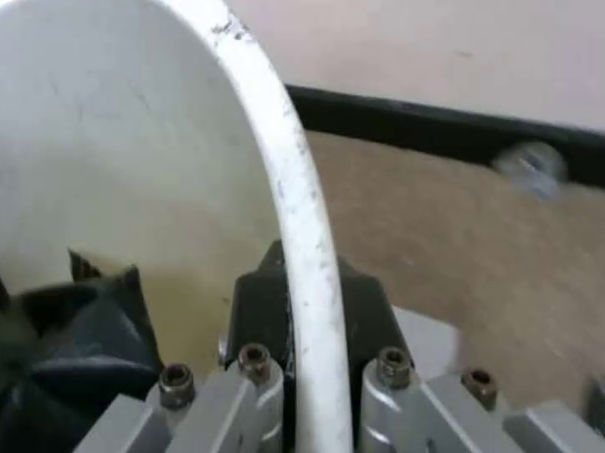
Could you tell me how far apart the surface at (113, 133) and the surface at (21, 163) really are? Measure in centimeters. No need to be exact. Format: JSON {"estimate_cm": 5}
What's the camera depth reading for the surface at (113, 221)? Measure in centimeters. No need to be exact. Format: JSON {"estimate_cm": 21}
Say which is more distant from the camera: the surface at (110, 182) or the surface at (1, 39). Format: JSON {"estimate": "surface at (110, 182)"}
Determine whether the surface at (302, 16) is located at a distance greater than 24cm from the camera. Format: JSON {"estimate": true}
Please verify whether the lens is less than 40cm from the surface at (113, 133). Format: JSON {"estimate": true}
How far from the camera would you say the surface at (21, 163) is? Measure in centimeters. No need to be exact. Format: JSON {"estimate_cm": 19}
